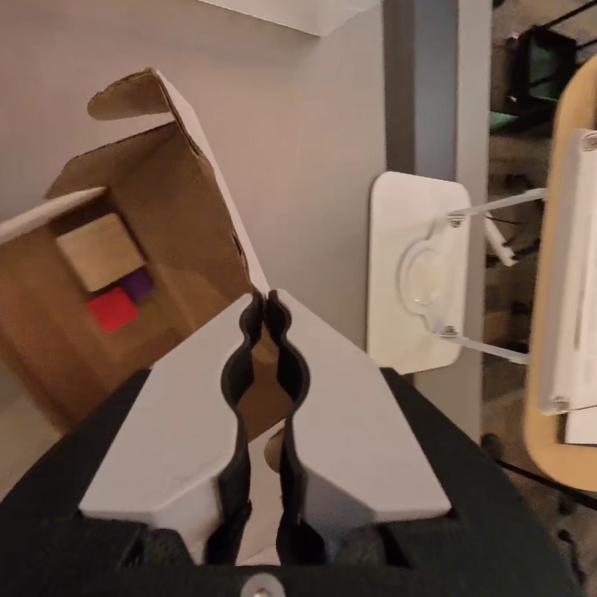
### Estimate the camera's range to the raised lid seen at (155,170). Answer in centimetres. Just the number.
18.8

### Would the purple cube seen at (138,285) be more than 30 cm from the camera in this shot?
no

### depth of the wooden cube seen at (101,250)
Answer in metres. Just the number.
0.229

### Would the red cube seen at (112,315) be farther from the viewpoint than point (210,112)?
no

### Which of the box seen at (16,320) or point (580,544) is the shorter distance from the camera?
box seen at (16,320)

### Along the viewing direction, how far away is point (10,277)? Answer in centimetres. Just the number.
22.7

